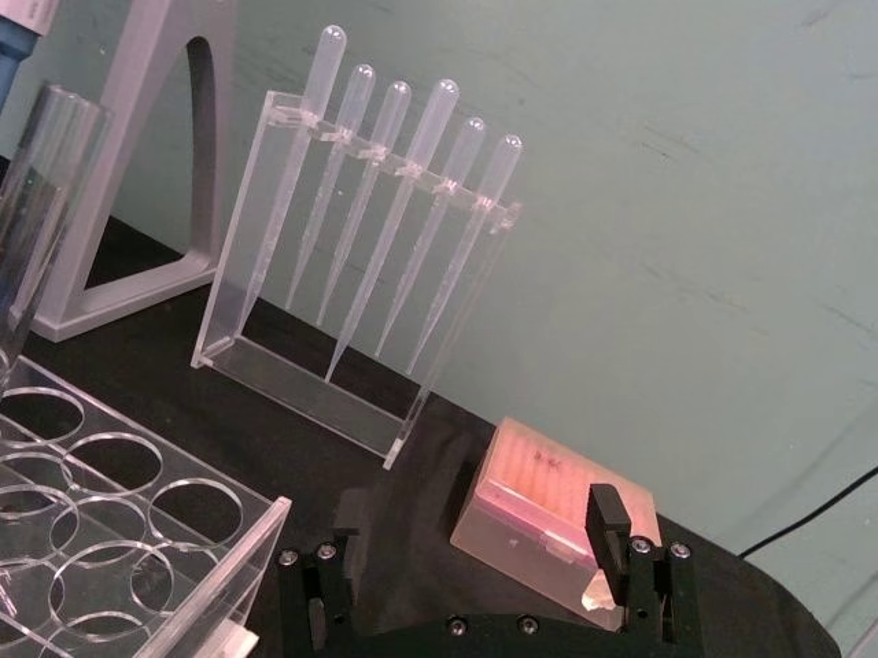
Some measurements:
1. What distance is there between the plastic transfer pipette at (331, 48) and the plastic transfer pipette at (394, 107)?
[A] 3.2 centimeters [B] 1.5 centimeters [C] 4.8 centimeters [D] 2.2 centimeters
[C] 4.8 centimeters
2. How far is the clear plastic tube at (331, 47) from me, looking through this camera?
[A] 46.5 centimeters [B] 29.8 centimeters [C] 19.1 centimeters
[B] 29.8 centimeters
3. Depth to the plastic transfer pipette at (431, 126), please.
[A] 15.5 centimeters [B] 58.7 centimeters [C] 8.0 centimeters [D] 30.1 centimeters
[D] 30.1 centimeters
